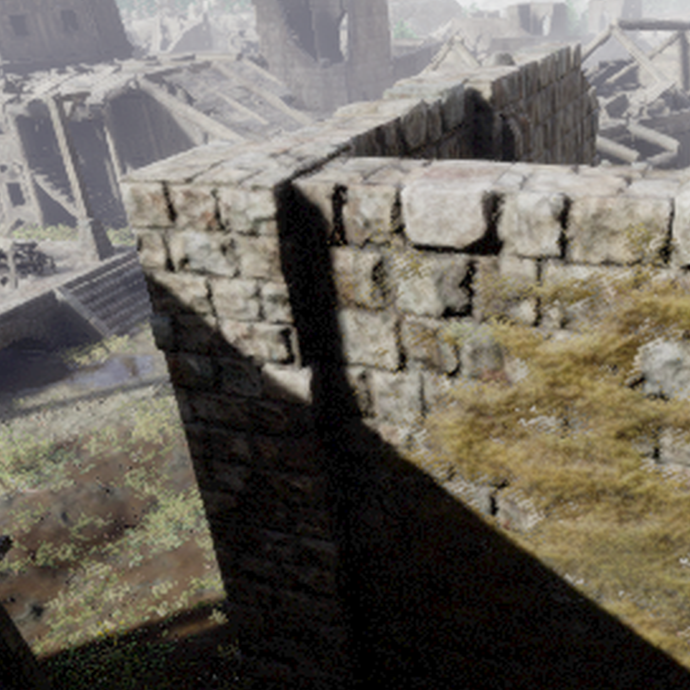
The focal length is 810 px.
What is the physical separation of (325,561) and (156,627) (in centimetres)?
786

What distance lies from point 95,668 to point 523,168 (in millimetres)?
10695

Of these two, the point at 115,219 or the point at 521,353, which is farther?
the point at 115,219

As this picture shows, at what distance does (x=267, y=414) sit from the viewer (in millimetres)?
6692

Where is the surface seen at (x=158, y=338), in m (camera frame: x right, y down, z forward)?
(-1.44, -0.02, 6.86)

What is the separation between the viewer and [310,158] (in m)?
6.43

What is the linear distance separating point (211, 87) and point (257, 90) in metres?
2.23

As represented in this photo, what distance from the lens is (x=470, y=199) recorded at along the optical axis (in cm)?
541

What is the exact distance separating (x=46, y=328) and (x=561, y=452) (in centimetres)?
2130

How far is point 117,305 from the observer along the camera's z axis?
2594 centimetres

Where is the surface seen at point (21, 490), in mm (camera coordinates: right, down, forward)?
(-6482, 3082, 17661)

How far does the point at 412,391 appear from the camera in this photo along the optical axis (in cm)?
630

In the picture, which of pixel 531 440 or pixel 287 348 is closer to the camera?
pixel 531 440

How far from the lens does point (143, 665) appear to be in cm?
1273

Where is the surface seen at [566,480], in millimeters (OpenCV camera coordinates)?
(1694, 1032, 5923)

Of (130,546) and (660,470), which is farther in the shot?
(130,546)

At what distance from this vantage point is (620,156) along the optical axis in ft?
95.6

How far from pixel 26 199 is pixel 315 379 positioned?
34046mm

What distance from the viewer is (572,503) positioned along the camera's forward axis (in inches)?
237

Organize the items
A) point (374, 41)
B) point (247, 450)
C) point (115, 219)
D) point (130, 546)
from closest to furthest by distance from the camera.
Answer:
point (247, 450)
point (130, 546)
point (115, 219)
point (374, 41)

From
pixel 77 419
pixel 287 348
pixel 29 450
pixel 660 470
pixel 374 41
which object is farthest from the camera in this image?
pixel 374 41

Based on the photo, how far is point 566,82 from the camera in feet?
46.9

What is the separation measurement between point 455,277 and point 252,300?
1550 mm
